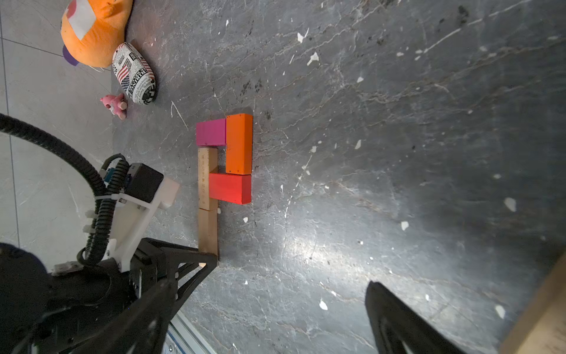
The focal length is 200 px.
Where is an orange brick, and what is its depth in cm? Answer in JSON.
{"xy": [238, 122], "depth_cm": 21.1}
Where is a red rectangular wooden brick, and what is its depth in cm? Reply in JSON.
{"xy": [228, 187], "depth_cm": 22.6}
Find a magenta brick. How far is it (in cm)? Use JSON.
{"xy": [211, 130], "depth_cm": 24.1}
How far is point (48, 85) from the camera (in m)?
0.490
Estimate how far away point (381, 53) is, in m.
0.140
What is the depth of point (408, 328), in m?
0.067
